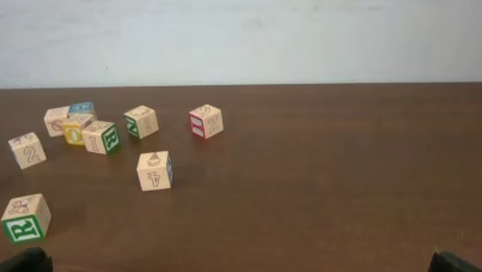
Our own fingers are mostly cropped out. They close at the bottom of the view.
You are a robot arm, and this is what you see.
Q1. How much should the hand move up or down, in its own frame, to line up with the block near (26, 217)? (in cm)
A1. Go 15 cm down.

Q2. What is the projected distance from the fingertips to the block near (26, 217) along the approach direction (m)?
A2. About 0.21 m along the axis.

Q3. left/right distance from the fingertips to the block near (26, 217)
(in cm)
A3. My estimate is 19 cm to the left.

